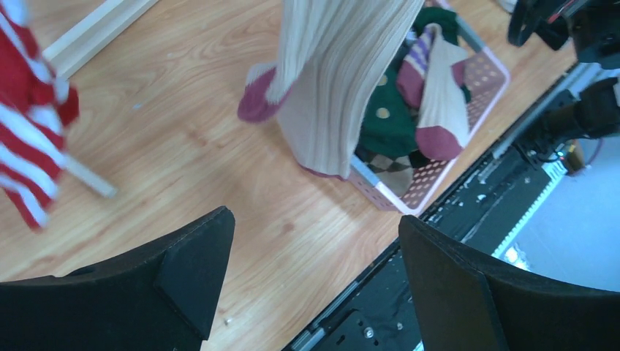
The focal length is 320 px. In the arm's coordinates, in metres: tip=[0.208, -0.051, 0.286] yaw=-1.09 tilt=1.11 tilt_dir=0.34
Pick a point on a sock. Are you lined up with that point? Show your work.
Sock: at (442, 131)
Spot straight below the gripper: (258, 236)
Error right in the image ≈ 0.214 m
Error up in the image ≈ 0.133 m
Image right, in the arm's axes = (cos(yaw), sin(yaw)) = (cos(-1.09), sin(-1.09)) = (0.462, -0.887)
Image up, in the arm's axes = (-sin(yaw), cos(yaw)) = (0.887, 0.462)
Move = error right × image right + error up × image up = 0.214 × (0.462, -0.887) + 0.133 × (0.887, 0.462) = (0.217, -0.128) m
Goal = tip + move = (0.208, -0.051) + (0.217, -0.128) = (0.425, -0.179) m
Length of the move = √(0.217² + (-0.128)²) = 0.252 m
Lined up (within 0.02 m)? 0.252 ≥ 0.02, so no
